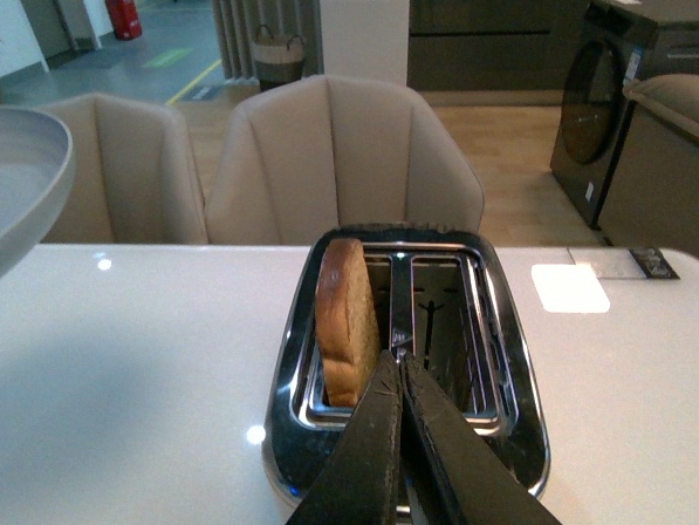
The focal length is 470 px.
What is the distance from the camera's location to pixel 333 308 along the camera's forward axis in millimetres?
263

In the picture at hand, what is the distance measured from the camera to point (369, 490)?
0.207ft

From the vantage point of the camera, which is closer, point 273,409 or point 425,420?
point 425,420

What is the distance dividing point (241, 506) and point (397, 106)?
2.302 ft

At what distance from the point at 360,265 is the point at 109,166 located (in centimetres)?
70.6

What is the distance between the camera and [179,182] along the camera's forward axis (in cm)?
76.5

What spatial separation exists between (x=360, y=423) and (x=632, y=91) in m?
2.020

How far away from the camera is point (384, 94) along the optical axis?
2.813 feet

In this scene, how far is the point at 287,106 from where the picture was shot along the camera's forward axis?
0.830 m

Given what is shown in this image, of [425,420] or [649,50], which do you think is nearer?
[425,420]

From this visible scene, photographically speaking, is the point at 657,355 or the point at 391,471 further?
the point at 657,355

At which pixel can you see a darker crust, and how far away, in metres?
(345, 321), 0.260 metres

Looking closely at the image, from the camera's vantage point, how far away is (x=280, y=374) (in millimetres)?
278

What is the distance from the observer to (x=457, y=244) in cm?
37.3

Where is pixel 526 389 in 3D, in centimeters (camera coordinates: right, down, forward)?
(10.0, 7.2, 26.0)

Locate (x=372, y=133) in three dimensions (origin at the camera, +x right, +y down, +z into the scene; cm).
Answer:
(4.4, -24.2, 87.3)

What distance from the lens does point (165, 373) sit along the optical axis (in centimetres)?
52.8

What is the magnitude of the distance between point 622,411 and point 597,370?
0.178ft
